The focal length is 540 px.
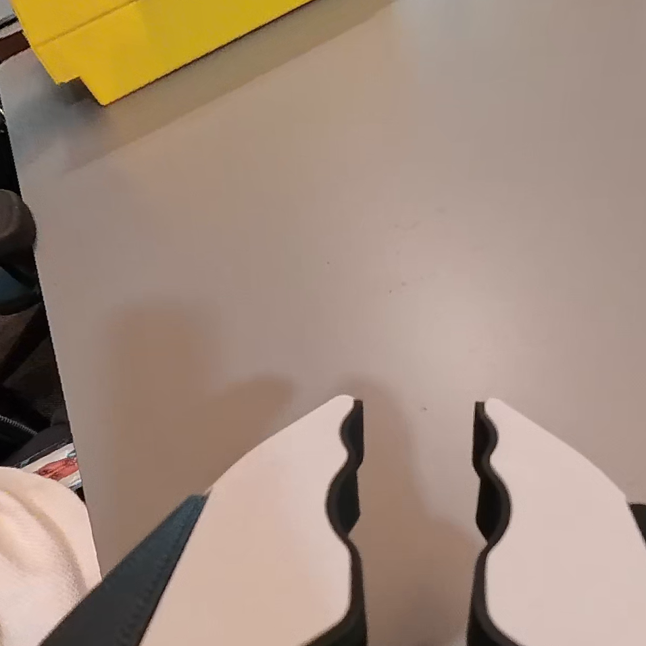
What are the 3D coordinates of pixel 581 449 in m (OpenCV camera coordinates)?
(0.090, 0.043, 0.171)

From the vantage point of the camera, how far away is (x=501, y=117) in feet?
1.068

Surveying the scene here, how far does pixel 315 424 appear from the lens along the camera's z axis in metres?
0.115

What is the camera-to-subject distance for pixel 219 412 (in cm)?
24.3

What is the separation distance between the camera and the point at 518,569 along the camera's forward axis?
72mm

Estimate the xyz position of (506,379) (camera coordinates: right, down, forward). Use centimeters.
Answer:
(7.2, 2.2, 20.3)

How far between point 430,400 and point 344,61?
310 millimetres

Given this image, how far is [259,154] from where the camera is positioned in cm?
38.5

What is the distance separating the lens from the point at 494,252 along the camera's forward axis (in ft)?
0.829

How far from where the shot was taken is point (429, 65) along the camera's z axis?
39.2 cm

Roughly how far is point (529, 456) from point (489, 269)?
161mm

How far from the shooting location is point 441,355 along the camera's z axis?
22.2 cm

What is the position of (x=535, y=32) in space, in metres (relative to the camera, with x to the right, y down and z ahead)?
(0.142, -0.182, 0.376)

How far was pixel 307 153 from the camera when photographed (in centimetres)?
36.7
